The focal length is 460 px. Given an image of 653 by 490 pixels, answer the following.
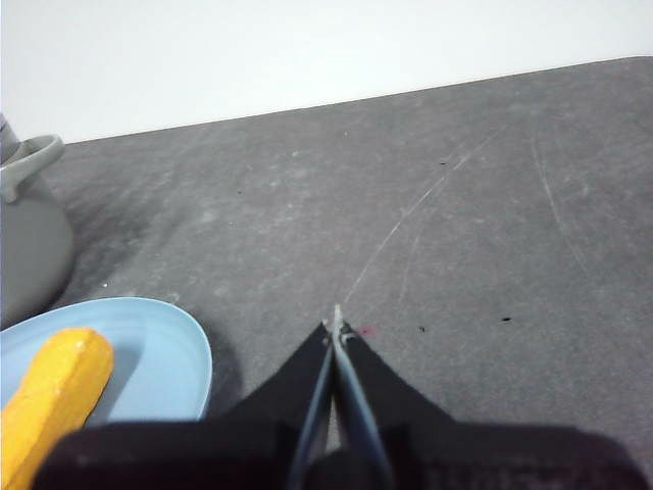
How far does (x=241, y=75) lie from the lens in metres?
0.721

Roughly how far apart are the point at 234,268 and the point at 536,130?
373 mm

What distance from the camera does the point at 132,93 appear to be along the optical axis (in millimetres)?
742

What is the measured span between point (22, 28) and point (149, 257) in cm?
51.6

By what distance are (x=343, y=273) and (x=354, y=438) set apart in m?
0.266

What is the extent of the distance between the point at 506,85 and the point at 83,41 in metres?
0.636

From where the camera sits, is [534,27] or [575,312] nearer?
[575,312]

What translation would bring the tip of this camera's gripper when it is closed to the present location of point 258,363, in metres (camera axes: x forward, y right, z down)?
(0.158, -0.048, 0.050)

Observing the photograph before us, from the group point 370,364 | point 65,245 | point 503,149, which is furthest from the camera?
point 503,149

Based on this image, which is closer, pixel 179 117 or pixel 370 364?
pixel 370 364

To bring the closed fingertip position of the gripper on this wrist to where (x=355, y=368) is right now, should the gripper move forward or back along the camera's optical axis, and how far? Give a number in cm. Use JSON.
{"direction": "back", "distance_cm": 3.5}

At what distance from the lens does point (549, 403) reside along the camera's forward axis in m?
0.238

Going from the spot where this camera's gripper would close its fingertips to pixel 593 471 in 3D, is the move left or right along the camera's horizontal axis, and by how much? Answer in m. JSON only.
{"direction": "right", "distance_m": 0.030}

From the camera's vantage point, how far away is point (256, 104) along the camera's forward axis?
29.49 inches

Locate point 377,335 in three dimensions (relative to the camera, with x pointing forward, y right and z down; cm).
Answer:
(29.7, 2.7, 5.9)

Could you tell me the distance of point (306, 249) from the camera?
0.394 metres

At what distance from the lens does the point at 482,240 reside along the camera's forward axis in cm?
36.5

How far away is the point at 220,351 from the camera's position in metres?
0.308

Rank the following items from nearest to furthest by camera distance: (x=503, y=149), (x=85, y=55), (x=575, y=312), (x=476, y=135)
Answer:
1. (x=575, y=312)
2. (x=503, y=149)
3. (x=476, y=135)
4. (x=85, y=55)

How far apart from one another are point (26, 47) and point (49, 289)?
540mm

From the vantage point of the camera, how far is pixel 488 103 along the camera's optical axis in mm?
625

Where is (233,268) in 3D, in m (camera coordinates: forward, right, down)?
(0.387, -0.086, 0.021)

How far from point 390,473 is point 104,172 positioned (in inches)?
26.11

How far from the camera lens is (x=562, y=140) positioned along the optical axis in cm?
49.3

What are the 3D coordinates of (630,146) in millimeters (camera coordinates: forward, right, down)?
(458, 293, -96)

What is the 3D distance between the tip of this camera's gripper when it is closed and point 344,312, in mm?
188
